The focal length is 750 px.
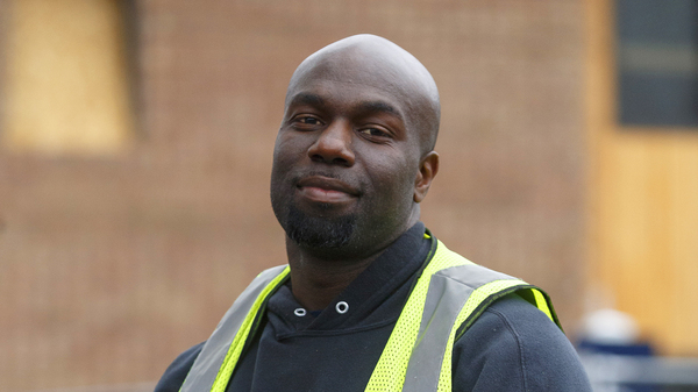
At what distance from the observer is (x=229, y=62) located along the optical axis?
29.9ft

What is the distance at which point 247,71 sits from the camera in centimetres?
918

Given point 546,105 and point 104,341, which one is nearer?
point 104,341

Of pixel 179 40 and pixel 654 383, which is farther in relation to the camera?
pixel 179 40

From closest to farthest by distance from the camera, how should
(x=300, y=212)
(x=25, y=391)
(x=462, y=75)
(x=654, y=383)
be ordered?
1. (x=300, y=212)
2. (x=654, y=383)
3. (x=25, y=391)
4. (x=462, y=75)

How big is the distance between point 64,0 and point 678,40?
8.40 m

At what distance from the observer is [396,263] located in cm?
215

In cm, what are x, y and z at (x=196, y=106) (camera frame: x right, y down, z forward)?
(-182, -107, 897)

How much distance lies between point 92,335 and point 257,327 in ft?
22.1

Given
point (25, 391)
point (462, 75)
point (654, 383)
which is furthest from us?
point (462, 75)

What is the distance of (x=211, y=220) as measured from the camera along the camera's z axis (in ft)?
29.6

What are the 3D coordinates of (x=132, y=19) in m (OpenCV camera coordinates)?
(-2.59, -2.11, 9.00)

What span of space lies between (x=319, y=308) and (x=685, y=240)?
388 inches

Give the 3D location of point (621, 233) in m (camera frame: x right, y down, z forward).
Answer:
(3.84, 0.52, 10.62)

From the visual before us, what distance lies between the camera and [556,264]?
10.1 meters

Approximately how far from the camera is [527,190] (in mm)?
10094

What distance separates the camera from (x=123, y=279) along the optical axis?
340 inches

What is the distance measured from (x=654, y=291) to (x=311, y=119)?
9.78m

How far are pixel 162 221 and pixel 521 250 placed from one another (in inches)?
184

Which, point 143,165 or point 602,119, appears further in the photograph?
point 602,119

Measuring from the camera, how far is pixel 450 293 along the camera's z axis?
1932 millimetres

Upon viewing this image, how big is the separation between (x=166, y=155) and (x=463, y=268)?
23.8 feet

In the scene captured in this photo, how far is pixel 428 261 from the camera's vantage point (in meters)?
2.17
